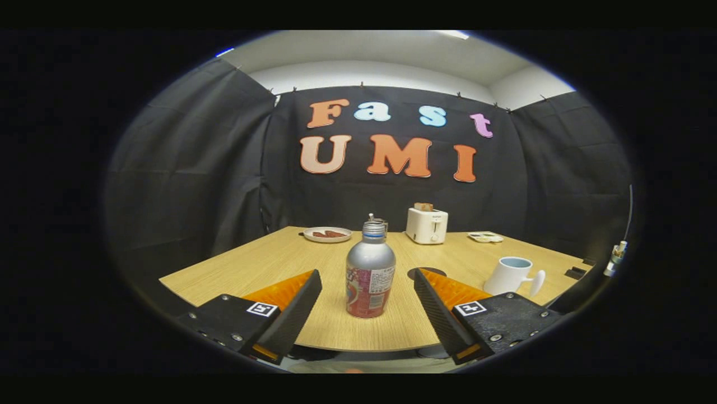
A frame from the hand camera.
(1) How much larger is the depth of the toaster at (427, 225) than that of the table at (269, 261) (millimetres)?
Solution: around 175 mm
(2) How much larger is the depth of the point at (475, 269) than that of the bottle at (370, 270) (millimetres)?
Solution: around 182 mm
(3) How much larger is the depth of the point at (338, 170) than that of the point at (242, 317) (millimetres)?
Solution: around 819 mm
(4) Quick check: how far is the point at (317, 191) from the bottle at (370, 270) (millimetres)?
Solution: around 746 mm
